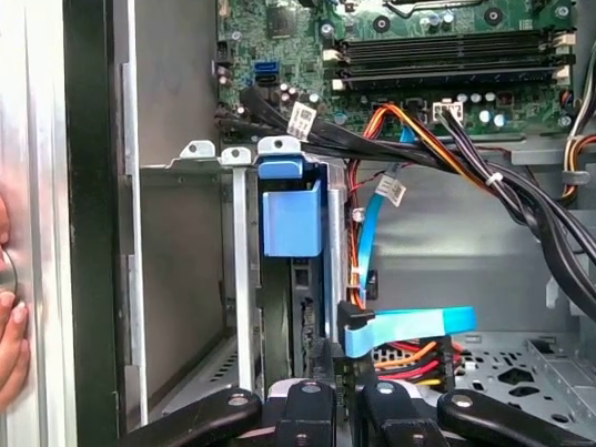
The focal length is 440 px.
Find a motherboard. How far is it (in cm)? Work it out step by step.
Location: (351, 13)
Edges: (218, 26), (572, 26)
Apparent span = 572 - 218 = 354 px
Physical span: about 24.4 cm
Depth = focal length * physical span / apparent span = 440 * 24.4 / 354 = 30.3 cm
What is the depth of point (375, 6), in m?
0.307
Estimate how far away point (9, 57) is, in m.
0.370
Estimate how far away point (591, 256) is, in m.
0.209
